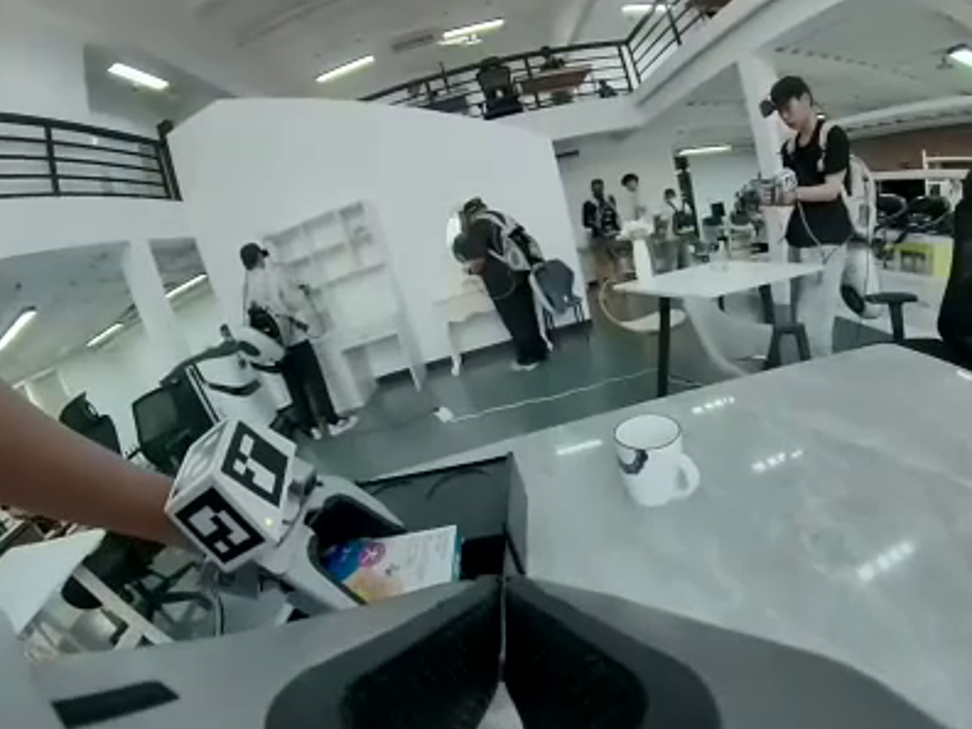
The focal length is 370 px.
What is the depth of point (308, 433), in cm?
324.6
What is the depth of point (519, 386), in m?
2.981
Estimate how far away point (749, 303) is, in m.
3.519
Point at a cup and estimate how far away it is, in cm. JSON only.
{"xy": [656, 472], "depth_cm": 39.7}
